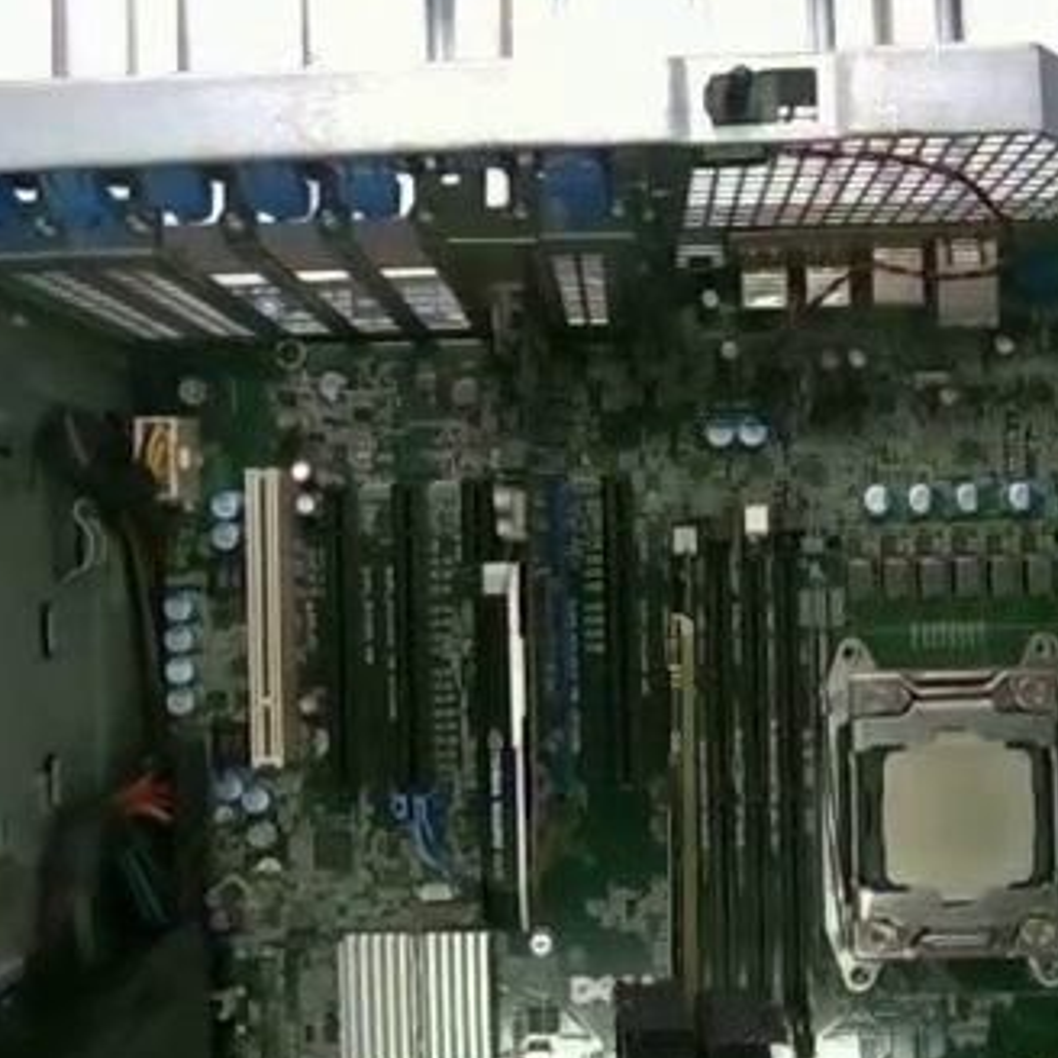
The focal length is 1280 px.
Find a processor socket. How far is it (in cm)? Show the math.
Pixel: (956, 843)
Opposite edges: (954, 673), (959, 957)
Size in pixels = sqrt((959 - 954)^2 + (957 - 673)^2) = 284 px
Actual size ≈ 8.2 cm
Depth = focal length * actual size / size in pixels = 1280 * 8.2 / 284 = 37.0 cm
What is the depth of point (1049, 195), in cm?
31.8
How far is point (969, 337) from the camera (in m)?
0.377
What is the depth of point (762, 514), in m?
0.358
